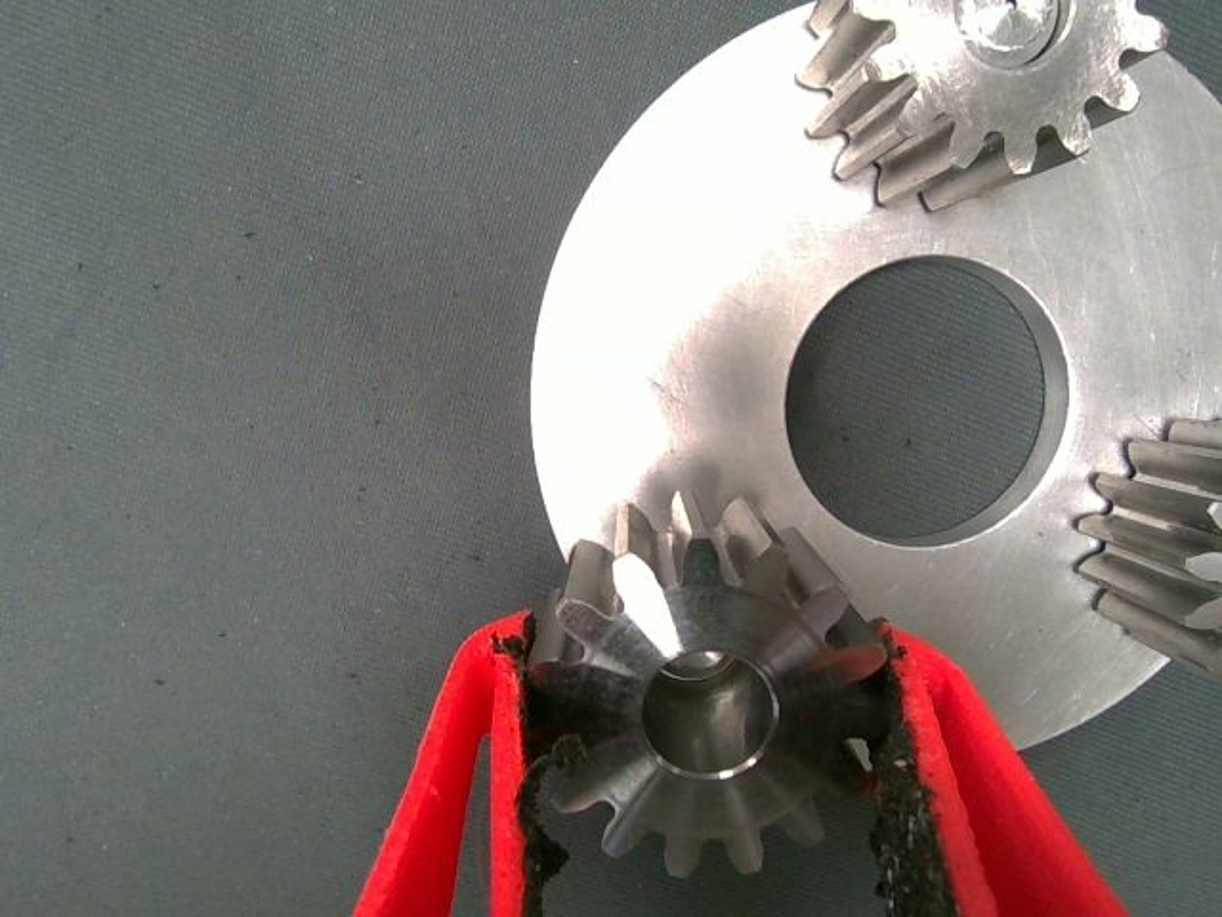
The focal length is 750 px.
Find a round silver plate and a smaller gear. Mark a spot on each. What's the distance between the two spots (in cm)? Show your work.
Round silver plate: at (669, 327), depth ≈ 13.2 cm
Smaller gear: at (711, 711), depth ≈ 8.6 cm
Difference across the image ≈ 5.3 cm
Depth difference = 13.2 - 8.6 = 4.6 cm
Total distance = √(difference across the image² + depth difference²) = √(5.3² + 4.6²) = 7.0 cm
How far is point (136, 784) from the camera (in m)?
0.144
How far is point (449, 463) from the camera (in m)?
0.137
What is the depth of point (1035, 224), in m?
0.132
